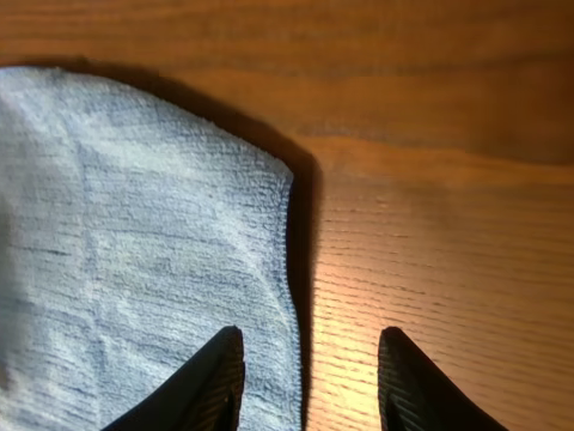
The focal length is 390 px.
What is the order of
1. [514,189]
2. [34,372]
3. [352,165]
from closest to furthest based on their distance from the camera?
[514,189]
[352,165]
[34,372]

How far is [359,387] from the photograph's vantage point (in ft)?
0.624

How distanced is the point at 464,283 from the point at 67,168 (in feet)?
0.790

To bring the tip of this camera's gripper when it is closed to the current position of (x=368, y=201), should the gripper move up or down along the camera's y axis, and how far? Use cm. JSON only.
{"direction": "up", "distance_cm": 4.1}

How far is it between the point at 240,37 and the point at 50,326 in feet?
0.805

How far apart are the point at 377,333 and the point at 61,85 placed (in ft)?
0.731

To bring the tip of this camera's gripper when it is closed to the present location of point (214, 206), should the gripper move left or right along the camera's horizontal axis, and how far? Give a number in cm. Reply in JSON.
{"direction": "left", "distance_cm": 4.2}

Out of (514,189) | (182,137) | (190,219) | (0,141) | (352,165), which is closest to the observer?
(514,189)

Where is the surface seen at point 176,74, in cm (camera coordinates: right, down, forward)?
(-5.8, -7.4, 20.7)

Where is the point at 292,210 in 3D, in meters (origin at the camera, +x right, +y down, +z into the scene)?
(0.003, -0.003, 0.190)

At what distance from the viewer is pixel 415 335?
0.173m

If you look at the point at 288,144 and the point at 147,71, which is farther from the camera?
the point at 147,71

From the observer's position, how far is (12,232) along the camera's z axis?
291mm

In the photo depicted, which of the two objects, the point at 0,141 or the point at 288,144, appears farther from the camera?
the point at 0,141

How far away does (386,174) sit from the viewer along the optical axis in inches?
6.54

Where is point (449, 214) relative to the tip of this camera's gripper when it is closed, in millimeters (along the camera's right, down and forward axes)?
(62, -35, 63)

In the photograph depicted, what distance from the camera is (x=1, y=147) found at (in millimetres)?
280

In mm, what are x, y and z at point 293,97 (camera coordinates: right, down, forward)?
(3, -55, 179)

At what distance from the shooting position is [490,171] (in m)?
0.148

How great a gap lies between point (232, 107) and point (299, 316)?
0.363ft

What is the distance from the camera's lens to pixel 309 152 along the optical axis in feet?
0.593

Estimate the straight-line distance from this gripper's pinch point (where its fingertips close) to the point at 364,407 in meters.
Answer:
0.119

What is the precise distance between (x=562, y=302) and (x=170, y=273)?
0.636 feet

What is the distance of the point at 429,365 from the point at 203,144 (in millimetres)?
150

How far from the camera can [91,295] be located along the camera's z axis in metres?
0.264

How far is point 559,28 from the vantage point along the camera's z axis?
0.428 ft
